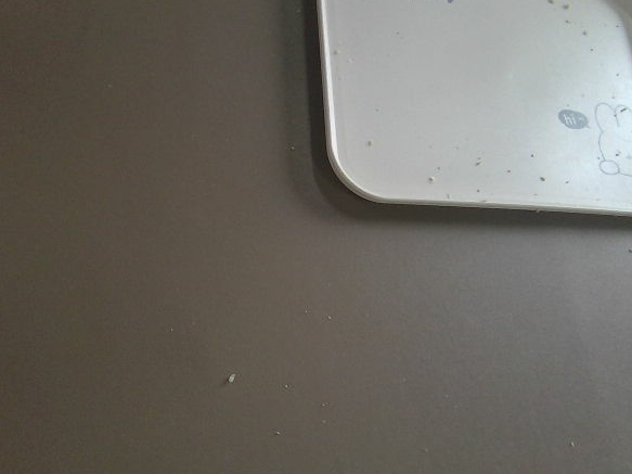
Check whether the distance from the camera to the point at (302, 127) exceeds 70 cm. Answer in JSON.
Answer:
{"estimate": false}
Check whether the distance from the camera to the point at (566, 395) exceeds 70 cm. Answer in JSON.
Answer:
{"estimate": false}
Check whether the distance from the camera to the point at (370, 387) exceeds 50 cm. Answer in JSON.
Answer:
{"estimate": false}
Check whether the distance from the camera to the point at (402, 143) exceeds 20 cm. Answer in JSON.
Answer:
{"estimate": true}
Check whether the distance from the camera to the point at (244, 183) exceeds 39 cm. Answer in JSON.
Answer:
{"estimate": false}
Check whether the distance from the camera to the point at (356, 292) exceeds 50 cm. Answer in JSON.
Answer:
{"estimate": false}
